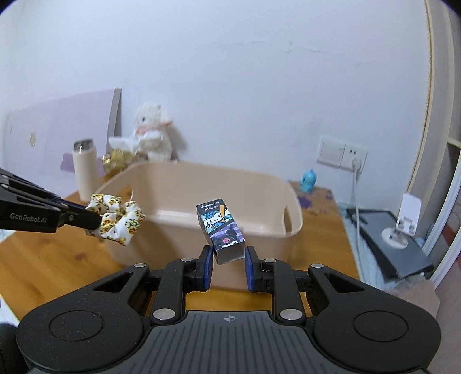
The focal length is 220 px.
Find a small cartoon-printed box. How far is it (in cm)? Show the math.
Pixel: (221, 231)
Opposite edges: (206, 237), (236, 224)
Size in the image = sqrt((236 - 206)**2 + (237 - 224)**2) = 33 px
Physical size ~ 2.3 cm
Depth = focal length * physical size / size in the image = 220 * 2.3 / 33 = 15.3 cm
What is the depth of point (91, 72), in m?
0.698
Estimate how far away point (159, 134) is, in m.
0.656
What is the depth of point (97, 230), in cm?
18.1
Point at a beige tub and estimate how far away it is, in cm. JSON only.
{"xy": [263, 204], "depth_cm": 42.2}
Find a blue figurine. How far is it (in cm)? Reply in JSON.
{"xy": [308, 181], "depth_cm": 62.6}
